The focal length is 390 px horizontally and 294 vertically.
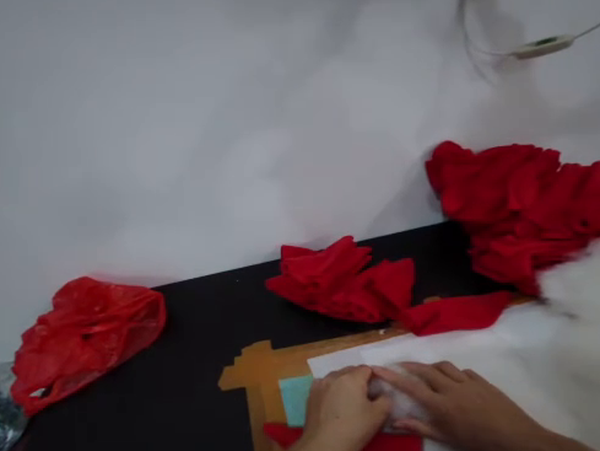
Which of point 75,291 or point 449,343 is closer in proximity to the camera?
point 449,343

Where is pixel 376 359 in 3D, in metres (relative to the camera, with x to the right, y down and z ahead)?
(0.093, 0.217, 0.453)

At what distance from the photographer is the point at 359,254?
60.5cm

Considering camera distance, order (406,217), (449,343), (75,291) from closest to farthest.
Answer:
1. (449,343)
2. (75,291)
3. (406,217)

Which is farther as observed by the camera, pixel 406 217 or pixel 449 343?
pixel 406 217

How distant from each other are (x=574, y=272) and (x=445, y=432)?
277 mm

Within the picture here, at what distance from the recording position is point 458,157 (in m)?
0.594

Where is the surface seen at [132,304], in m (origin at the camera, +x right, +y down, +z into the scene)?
(-0.263, 0.164, 0.582)

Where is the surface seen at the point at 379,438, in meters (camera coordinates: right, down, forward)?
(0.075, 0.265, 0.340)

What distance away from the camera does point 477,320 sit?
0.492 meters

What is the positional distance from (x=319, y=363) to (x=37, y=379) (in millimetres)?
402

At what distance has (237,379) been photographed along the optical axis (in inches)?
18.50

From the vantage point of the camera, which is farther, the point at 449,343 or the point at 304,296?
the point at 304,296

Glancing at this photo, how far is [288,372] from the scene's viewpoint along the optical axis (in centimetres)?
46.9

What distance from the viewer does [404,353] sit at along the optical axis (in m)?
0.456

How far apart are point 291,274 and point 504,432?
33.0 cm

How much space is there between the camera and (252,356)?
0.501 meters

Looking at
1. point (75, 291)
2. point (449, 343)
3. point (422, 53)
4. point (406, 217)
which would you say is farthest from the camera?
point (406, 217)

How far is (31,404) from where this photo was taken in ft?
1.541

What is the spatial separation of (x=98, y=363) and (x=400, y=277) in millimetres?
461

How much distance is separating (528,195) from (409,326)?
296 millimetres

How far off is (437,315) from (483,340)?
63 mm

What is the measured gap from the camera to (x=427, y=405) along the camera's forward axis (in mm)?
348
